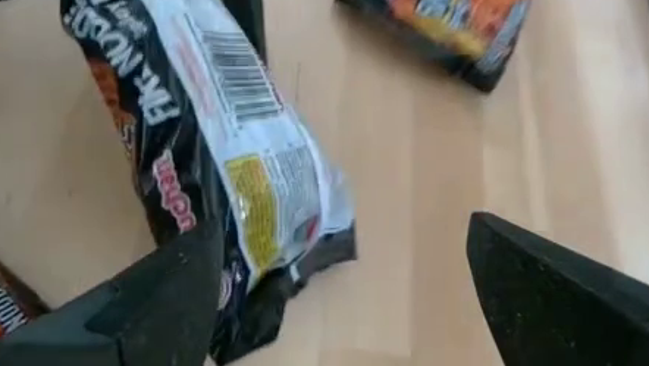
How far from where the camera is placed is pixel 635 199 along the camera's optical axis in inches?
12.68

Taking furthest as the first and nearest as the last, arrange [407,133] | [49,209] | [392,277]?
1. [407,133]
2. [392,277]
3. [49,209]

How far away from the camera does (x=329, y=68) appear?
0.28 metres

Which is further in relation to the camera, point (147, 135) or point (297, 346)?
point (297, 346)

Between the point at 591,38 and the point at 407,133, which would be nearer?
the point at 407,133

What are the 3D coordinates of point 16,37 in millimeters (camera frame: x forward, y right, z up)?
(227, -156, 73)

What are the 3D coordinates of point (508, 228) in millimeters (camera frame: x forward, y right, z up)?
(101, 38, -9)

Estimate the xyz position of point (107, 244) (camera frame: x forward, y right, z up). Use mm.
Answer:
(204, -95, -27)

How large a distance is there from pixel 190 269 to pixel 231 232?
57 mm

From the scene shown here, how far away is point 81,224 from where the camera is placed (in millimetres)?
204

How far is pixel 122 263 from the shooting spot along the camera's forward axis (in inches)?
8.01

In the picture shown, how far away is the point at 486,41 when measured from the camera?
30.2cm

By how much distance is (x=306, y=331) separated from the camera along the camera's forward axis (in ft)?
0.72

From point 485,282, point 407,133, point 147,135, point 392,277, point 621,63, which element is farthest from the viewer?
point 621,63

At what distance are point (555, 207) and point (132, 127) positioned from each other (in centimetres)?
25.5

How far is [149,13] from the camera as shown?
12.9 centimetres

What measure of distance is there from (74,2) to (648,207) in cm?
34.7

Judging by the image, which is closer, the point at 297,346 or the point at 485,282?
the point at 485,282

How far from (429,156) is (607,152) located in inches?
5.44

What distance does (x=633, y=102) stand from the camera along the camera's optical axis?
14.27 inches

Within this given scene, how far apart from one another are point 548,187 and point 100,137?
258 millimetres

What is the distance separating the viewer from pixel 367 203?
10.06 inches
